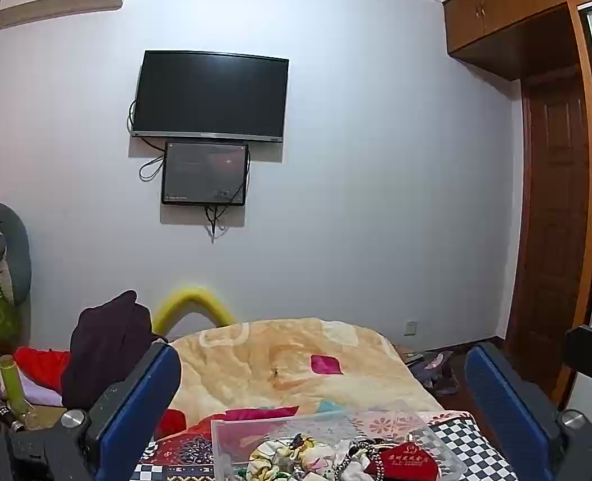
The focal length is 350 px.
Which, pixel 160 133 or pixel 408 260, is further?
pixel 408 260

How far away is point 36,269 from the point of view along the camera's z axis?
1.41m

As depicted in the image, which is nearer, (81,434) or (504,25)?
(81,434)

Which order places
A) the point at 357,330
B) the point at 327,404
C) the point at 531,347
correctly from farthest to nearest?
the point at 531,347, the point at 357,330, the point at 327,404

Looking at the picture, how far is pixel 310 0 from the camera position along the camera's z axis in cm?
163.4

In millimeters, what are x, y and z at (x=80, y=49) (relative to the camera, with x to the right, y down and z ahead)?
(-1160, -1001, 1349)

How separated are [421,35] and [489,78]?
2.096 ft

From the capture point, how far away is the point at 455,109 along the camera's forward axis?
1.96 metres

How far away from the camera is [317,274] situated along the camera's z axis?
1.83m

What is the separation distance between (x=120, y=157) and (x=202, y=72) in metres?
0.57

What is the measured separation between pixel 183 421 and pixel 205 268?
1.06 m

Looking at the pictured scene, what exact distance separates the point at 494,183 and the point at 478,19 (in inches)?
44.84

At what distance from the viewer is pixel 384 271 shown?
1933 millimetres

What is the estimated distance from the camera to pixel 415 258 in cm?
198.1

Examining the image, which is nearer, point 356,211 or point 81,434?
point 81,434

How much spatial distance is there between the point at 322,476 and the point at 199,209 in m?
1.50

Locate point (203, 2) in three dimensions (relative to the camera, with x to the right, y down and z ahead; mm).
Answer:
(-524, -1278, 1490)

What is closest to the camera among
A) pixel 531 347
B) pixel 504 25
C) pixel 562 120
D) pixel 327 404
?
pixel 327 404

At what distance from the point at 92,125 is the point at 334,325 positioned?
4.803 feet

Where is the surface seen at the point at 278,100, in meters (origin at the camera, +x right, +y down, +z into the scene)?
(-0.095, -0.685, 1.596)

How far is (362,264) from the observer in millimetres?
1890

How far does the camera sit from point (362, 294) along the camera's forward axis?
1913 millimetres

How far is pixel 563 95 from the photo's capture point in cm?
163.1
